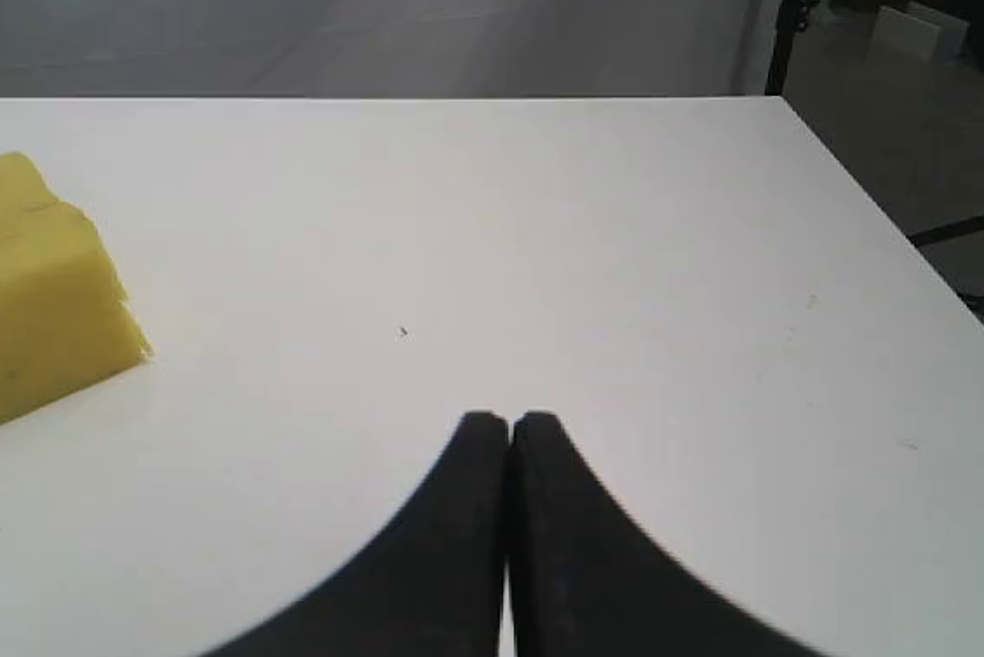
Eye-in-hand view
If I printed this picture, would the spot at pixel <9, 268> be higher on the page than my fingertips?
Yes.
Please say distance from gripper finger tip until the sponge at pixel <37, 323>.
313 mm away.
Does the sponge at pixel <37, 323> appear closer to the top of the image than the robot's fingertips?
Yes.
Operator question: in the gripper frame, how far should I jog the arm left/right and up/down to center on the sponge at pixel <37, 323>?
Move the gripper 192 mm left and 71 mm down.
